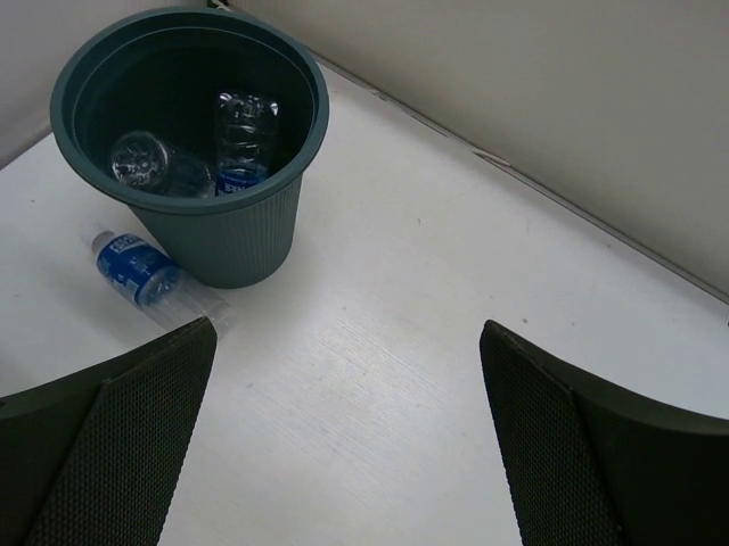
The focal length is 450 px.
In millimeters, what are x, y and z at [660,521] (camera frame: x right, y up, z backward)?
(42, -35, -63)

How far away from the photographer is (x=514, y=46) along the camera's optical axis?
1.888 feet

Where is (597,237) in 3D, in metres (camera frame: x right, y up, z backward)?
(0.364, 0.067, -0.694)

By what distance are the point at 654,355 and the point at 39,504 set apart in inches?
28.53

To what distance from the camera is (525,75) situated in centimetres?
59.8

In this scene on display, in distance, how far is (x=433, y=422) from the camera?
1.790ft

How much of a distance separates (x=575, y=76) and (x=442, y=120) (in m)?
0.226

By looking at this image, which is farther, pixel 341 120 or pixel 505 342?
pixel 341 120

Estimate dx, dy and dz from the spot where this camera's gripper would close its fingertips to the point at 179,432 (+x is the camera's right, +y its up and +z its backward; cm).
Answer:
(-4.5, -2.6, 2.6)

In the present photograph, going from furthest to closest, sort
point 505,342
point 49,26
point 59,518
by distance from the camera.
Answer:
point 49,26 → point 505,342 → point 59,518

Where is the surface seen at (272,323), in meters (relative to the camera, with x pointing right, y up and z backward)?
(-0.117, -0.056, -0.567)

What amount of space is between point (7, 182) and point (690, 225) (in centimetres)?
94.9

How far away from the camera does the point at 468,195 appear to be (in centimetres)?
69.2

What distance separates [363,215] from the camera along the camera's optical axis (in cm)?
65.1

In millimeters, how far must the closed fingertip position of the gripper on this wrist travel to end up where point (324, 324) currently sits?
431

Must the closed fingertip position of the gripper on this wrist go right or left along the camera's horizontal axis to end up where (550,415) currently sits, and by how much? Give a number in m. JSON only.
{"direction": "right", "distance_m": 0.046}

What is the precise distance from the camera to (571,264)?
667mm

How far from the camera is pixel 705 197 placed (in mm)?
588

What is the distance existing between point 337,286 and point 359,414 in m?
0.169

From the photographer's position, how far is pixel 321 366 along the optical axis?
1.817 feet

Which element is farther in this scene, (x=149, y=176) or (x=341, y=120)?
(x=341, y=120)

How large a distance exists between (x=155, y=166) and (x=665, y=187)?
0.641m

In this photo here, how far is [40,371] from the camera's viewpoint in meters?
0.505

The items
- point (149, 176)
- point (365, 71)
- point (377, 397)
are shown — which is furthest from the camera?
point (365, 71)

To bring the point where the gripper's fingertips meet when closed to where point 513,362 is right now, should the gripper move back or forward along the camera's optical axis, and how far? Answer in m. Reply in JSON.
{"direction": "back", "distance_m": 0.031}

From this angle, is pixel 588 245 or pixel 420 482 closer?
pixel 420 482

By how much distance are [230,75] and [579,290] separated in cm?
54.4
